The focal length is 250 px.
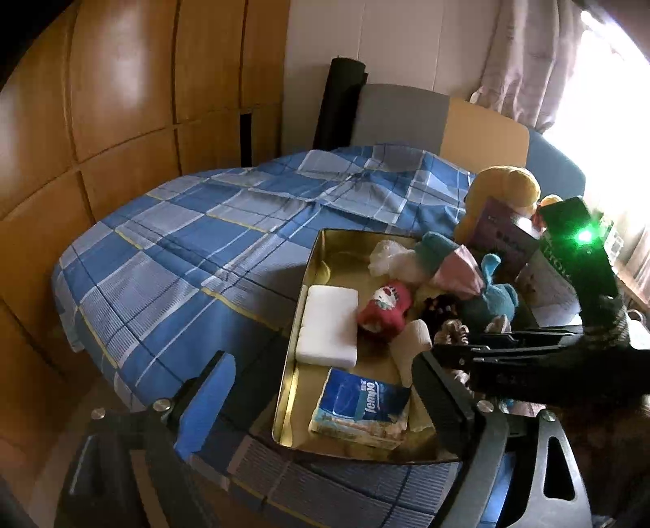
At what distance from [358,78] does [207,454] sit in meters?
1.32

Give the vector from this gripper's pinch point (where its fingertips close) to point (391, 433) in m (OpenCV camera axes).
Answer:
(0.052, 0.078, 0.029)

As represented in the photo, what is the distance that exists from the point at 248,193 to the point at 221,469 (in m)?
0.53

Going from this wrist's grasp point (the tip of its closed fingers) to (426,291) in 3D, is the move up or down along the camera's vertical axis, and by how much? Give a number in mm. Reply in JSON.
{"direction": "up", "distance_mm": 25}

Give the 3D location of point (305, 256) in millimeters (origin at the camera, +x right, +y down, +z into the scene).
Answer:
(-26, -41, 368)

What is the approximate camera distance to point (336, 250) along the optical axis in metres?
0.35

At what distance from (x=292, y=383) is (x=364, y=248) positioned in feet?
0.69

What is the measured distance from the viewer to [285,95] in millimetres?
1118

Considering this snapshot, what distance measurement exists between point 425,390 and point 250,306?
0.23 m

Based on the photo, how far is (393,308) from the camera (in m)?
0.24

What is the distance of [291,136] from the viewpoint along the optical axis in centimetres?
127.0

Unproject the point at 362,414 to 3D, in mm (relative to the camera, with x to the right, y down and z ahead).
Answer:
(31, 100, 171)

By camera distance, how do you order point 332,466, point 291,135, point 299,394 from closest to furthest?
1. point 332,466
2. point 299,394
3. point 291,135

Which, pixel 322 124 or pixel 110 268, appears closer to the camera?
pixel 110 268

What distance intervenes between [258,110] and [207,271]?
1092mm

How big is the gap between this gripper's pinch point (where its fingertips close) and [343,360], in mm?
103

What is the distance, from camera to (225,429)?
6.99 inches

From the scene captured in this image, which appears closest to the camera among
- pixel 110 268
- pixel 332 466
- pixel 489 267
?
pixel 332 466

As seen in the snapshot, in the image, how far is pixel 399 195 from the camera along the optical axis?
0.55 metres

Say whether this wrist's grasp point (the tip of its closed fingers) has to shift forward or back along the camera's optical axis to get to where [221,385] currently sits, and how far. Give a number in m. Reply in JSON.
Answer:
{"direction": "back", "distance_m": 0.039}

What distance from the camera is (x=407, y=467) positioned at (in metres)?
0.16

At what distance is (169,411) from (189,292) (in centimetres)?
26.1

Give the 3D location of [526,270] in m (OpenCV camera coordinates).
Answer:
(0.302, -0.020, 0.279)

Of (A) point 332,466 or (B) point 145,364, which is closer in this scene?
(A) point 332,466

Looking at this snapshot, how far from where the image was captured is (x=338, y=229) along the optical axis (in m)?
0.33

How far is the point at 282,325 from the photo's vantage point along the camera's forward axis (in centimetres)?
27.2

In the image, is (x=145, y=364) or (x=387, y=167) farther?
(x=387, y=167)
